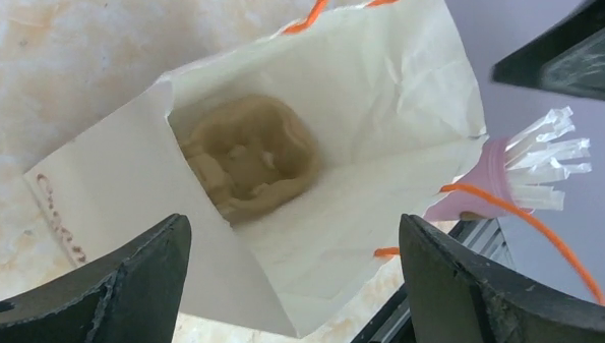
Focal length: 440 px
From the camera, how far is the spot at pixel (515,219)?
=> About 82.6 cm.
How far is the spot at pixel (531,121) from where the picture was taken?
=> About 74.1 cm.
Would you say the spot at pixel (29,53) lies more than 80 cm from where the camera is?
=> No.
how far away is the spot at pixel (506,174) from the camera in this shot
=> About 55.7 cm.
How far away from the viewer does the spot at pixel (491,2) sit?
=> About 70.4 cm.
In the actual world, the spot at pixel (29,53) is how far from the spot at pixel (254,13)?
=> About 26.1 cm.
